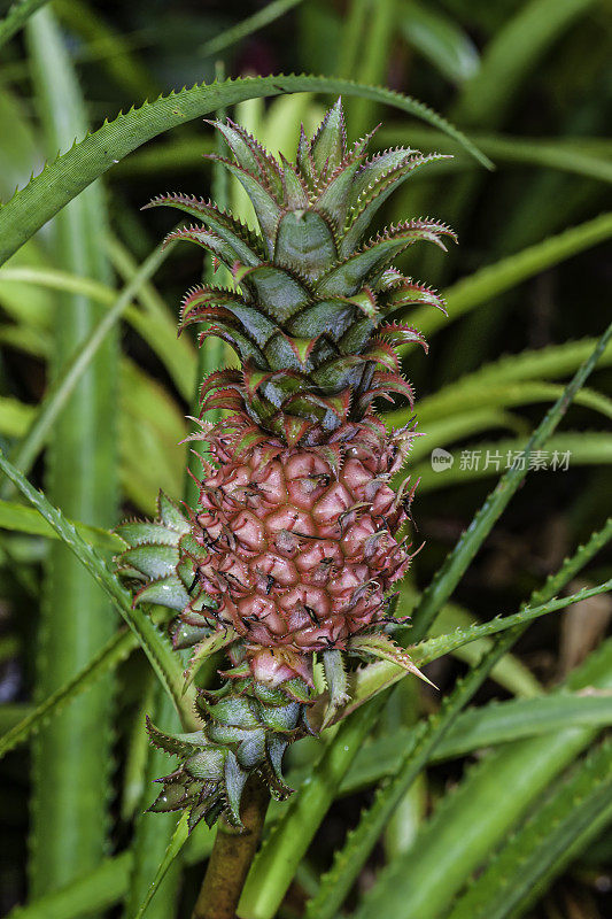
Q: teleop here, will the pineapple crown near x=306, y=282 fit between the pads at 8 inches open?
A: yes
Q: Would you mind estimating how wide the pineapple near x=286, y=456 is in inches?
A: about 2.9 inches
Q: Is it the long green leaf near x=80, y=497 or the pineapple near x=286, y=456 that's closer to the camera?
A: the pineapple
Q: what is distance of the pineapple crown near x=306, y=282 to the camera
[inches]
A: about 15.9 inches
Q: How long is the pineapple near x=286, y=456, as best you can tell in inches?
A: about 9.6 inches
